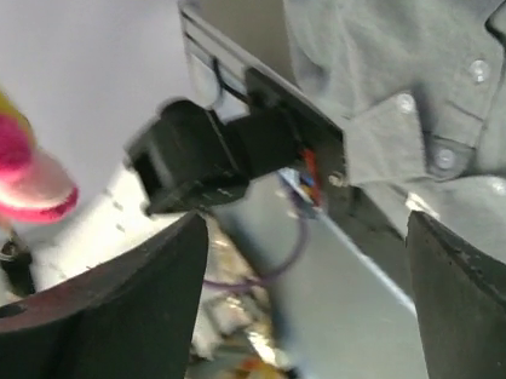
Is the gripper located right or left of the garment near (494,15) in the camera view?
=> Left
Will moving the gripper forward by 0.076 m undershoot the garment near (494,15) at the fingertips?
=> Yes
